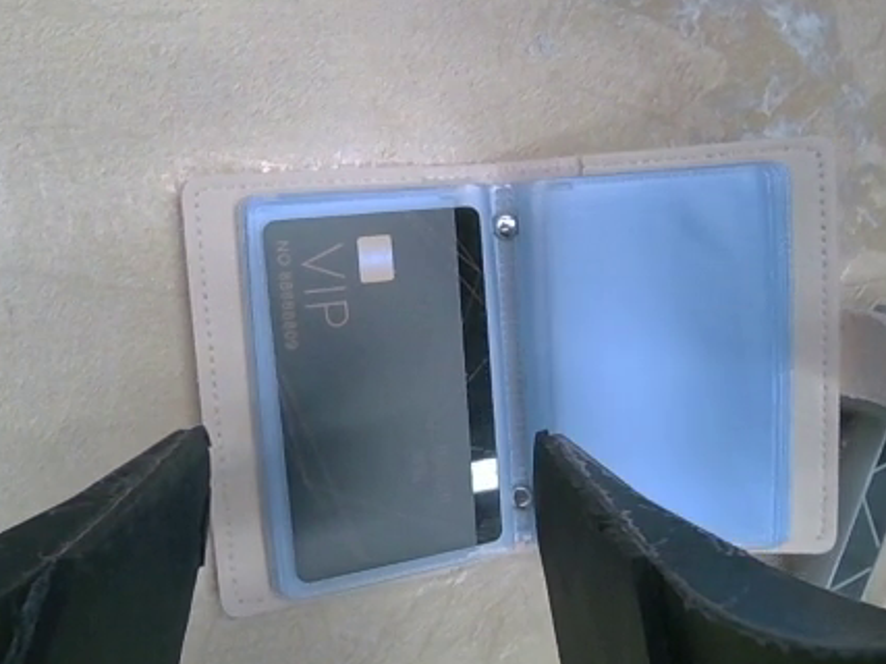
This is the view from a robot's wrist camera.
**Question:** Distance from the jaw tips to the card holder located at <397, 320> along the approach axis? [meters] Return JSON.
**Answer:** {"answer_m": 0.048}

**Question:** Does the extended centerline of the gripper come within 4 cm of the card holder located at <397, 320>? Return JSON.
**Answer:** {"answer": true}

